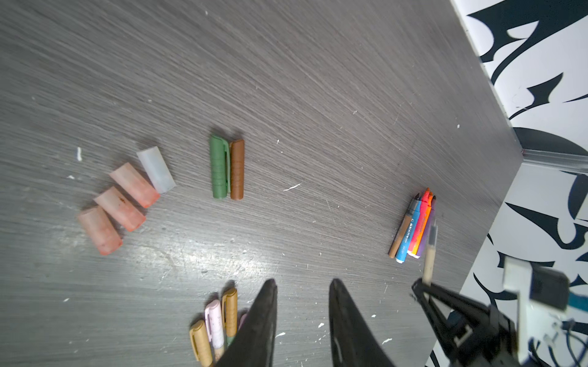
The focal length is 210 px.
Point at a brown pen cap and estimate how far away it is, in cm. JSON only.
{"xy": [237, 146], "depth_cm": 20.0}
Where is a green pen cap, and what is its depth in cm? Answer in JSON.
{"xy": [219, 144], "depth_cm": 19.2}
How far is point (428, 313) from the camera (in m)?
0.28
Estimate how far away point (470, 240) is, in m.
0.56
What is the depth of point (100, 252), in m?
0.17
